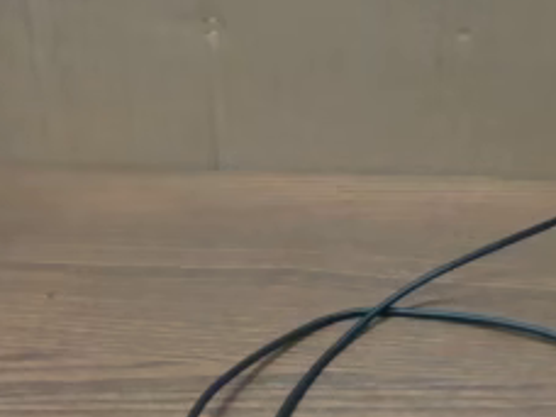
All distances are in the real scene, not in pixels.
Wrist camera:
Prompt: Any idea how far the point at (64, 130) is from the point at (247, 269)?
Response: 25.0 cm

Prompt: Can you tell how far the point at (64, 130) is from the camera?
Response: 67.7 cm

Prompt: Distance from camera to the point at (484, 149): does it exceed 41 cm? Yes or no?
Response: Yes

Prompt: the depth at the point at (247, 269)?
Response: 51.6 cm

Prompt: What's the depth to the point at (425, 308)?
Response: 46.3 cm

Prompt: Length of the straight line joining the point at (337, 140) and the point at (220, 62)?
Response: 11.1 cm

